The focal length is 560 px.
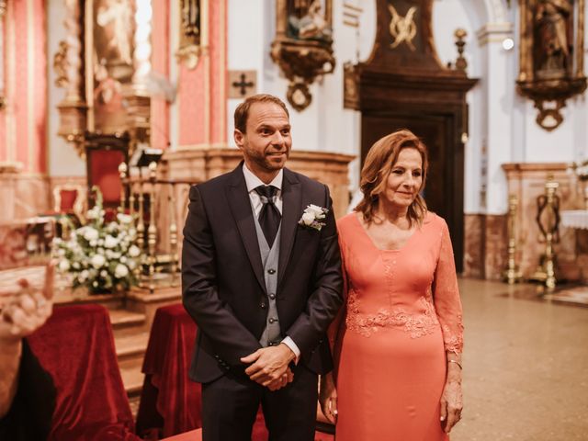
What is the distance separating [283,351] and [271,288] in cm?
21

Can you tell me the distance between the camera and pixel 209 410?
183 centimetres

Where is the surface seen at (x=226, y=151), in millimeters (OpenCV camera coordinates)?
(-819, -841, 6801)

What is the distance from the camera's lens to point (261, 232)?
187 cm

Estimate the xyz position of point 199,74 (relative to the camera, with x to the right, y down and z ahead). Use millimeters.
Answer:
(-1226, -1895, 7297)

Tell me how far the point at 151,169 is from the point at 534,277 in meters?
6.07

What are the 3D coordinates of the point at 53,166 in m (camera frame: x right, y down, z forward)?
(-4.61, -1.03, 10.76)

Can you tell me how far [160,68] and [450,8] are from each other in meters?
5.08

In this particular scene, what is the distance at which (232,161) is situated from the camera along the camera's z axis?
6840 mm

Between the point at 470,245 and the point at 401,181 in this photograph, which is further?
the point at 470,245

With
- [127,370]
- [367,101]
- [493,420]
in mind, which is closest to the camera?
[493,420]

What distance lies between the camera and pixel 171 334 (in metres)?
3.34

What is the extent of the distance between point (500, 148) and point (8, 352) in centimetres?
912

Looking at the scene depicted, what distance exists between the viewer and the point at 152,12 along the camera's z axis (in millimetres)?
8273

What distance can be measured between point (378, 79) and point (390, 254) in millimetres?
7551

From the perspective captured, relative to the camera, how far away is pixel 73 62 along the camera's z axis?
10391mm

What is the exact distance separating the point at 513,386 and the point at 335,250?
285 cm

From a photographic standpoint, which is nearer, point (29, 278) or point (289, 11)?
point (29, 278)

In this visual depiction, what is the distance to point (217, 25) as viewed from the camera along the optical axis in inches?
280

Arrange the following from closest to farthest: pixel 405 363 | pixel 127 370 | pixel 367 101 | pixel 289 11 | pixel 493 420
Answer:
1. pixel 405 363
2. pixel 493 420
3. pixel 127 370
4. pixel 289 11
5. pixel 367 101

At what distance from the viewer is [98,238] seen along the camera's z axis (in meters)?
4.59

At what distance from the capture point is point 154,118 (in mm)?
7992

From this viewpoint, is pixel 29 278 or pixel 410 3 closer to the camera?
pixel 29 278
